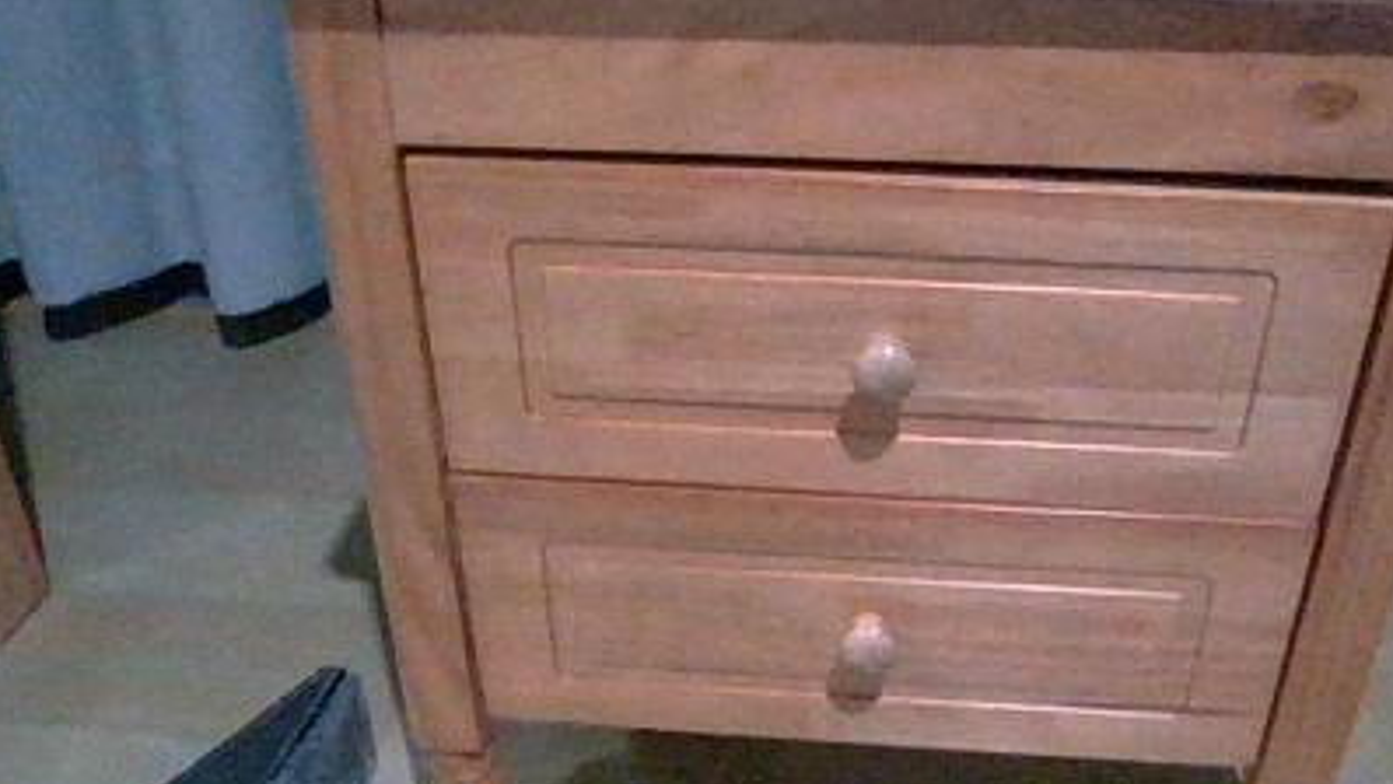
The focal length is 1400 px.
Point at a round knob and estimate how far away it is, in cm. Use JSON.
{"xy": [887, 365], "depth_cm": 50.8}
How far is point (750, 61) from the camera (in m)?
0.451
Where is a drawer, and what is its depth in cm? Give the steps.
Location: (684, 327)
Opposite edges: (427, 309), (1360, 361)
Apparent size = √((1360 − 427)² + (361 − 309)²) = 934 px
Real size ≈ 33.7 cm
Depth = focal length × real size ÷ apparent size = 1400 × 33.7 ÷ 934 = 50.5 cm
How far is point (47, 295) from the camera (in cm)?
113.8
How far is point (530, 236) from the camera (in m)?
0.494
